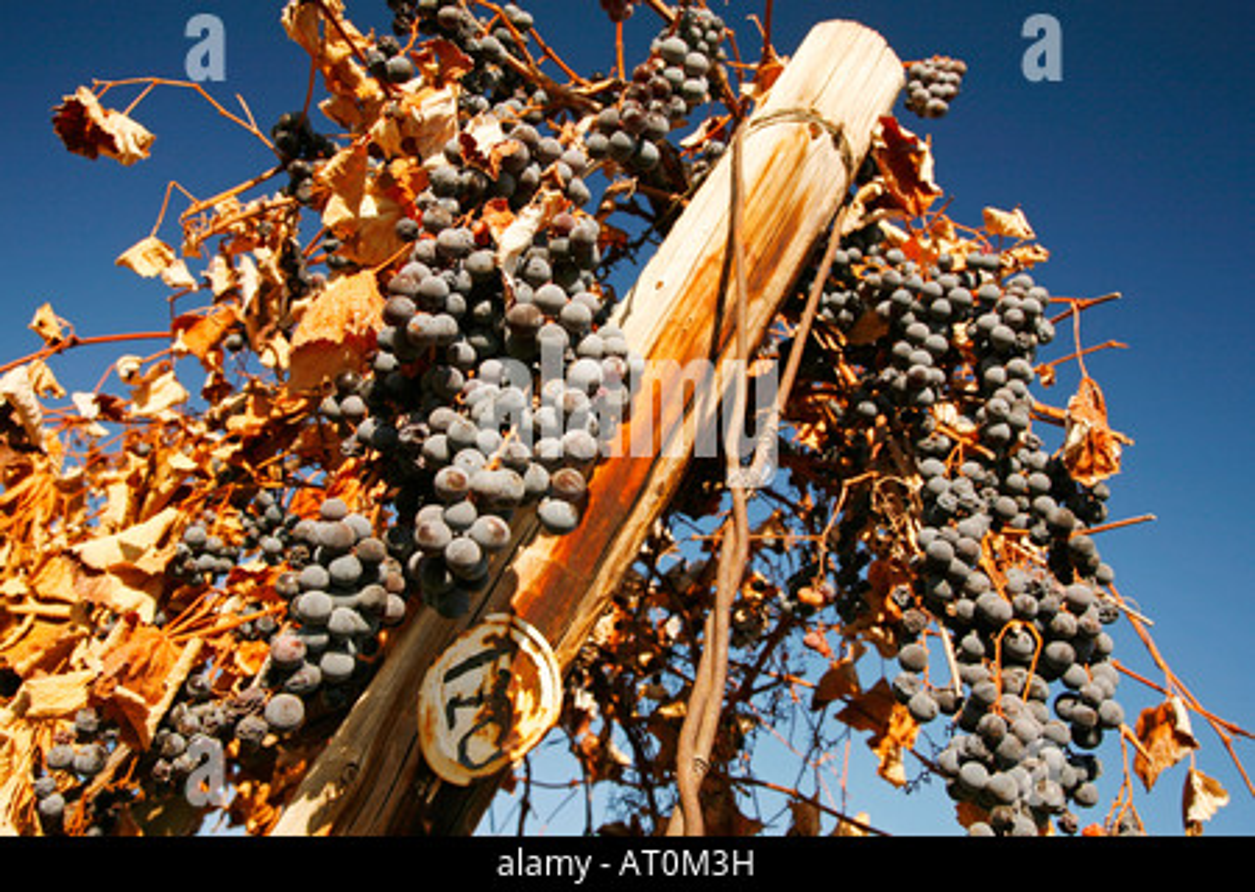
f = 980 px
Operator: Let me check the distance from the withered leaf near x=135, y=678 to the grape cluster near x=977, y=533. Use centimetres.
Robot: 64.8 cm
Operator: So is the grape cluster near x=977, y=533 further from the camera than 30 cm, would you say? Reply YES or NO.
Robot: YES
Operator: Report the point-to-point distance between the weathered wooden stake near x=665, y=413 and the metal tag on post near x=489, y=701. Use centimetres.
Robot: 22.7 cm
Operator: What distance separates the point at x=874, y=444 from the camera, in centimetres?
Robot: 88.9 cm
Operator: What's the distance from my viewpoint to the withered leaf near x=135, y=678, in centimetres?
Robot: 73.7 cm
Operator: Find the distance between the yellow autumn leaf near x=336, y=330 and the camera. Use centimetres.
Robot: 69.2 cm
Operator: Compare the metal tag on post with the point at x=955, y=338: which one is closer to the camera?
Robot: the metal tag on post
Operator: i need the depth for the weathered wooden stake
Use centimetres.
Robot: 68.6 cm
